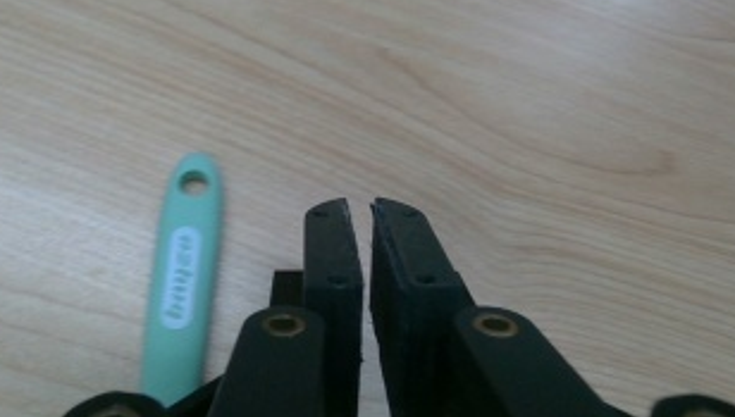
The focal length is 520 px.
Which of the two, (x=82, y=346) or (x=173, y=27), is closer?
(x=82, y=346)

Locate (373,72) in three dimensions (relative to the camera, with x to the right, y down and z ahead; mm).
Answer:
(1, -41, 159)

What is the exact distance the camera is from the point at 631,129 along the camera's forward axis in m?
0.175

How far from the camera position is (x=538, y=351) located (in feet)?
0.221

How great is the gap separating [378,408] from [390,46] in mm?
106

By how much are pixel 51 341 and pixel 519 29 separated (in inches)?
6.55

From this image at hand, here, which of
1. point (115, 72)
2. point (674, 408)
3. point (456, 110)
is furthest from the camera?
point (456, 110)

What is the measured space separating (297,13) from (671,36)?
13.3 cm

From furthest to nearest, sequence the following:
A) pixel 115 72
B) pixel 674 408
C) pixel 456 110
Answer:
pixel 456 110 → pixel 115 72 → pixel 674 408

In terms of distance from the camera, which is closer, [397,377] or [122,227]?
[397,377]

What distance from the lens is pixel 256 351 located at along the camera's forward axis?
64mm

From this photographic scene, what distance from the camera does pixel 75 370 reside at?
0.373 ft

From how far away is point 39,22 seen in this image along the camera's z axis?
13.9 cm

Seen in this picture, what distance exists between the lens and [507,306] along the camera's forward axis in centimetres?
14.5

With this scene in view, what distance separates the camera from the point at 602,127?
0.173 m

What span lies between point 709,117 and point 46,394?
8.41 inches

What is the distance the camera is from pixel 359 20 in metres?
0.164

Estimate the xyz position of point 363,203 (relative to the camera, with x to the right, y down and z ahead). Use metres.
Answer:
(-0.001, -0.001, 0.145)

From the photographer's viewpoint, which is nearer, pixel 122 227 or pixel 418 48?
pixel 122 227

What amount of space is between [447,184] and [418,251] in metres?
0.071

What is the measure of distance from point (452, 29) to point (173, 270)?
11.6 cm

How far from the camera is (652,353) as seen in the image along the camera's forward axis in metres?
0.152

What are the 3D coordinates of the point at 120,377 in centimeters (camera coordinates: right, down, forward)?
(-5.8, 4.0, 11.6)
